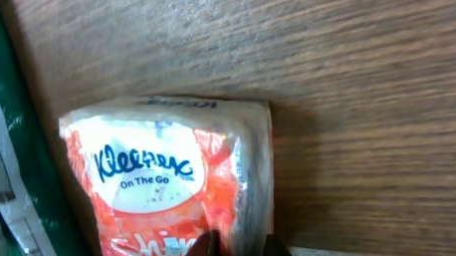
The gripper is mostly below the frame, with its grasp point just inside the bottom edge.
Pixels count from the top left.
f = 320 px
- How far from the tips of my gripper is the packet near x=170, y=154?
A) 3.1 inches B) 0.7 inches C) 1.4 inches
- C)
